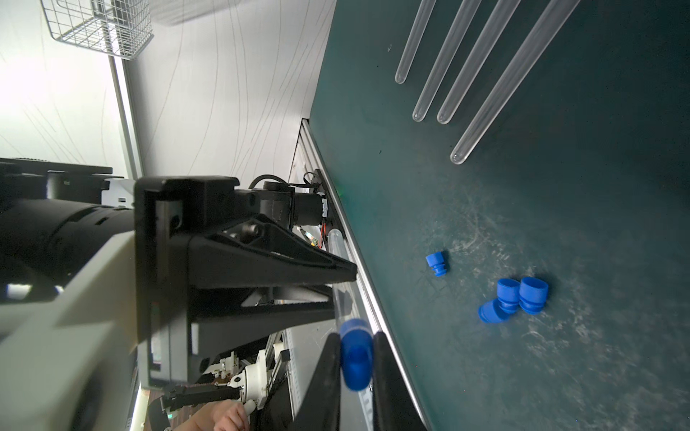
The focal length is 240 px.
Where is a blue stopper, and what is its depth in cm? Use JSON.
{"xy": [533, 286], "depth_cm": 16.1}
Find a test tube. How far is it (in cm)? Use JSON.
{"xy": [468, 142], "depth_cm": 22.1}
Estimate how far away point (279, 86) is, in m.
0.60
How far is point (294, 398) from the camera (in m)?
0.62
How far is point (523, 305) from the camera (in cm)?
16.8
